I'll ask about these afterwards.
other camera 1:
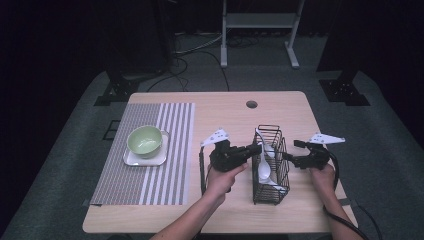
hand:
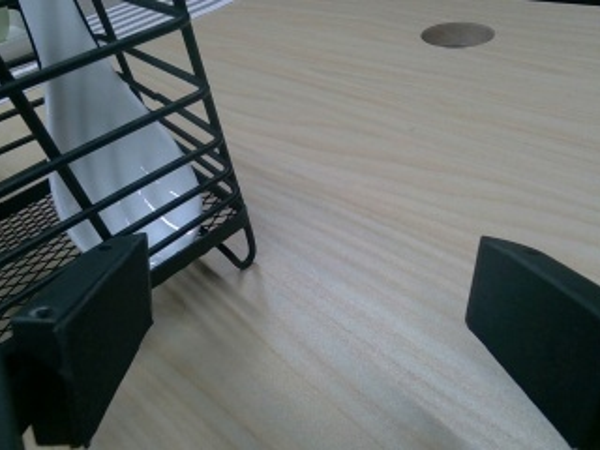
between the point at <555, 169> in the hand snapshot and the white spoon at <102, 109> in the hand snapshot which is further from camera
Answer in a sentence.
Between the white spoon at <102, 109> in the hand snapshot and the point at <555, 169> in the hand snapshot, the one that lies farther from the camera is the point at <555, 169> in the hand snapshot.
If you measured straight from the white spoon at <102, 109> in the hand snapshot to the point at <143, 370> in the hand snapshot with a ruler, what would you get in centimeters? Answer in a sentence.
The distance of the white spoon at <102, 109> in the hand snapshot from the point at <143, 370> in the hand snapshot is about 8.8 centimeters.
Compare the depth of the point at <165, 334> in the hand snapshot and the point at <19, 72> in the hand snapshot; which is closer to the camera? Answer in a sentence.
Looking at the point at <165, 334> in the hand snapshot and the point at <19, 72> in the hand snapshot, what sits nearer the lens is the point at <165, 334> in the hand snapshot.
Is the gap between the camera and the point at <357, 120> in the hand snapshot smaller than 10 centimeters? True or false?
false
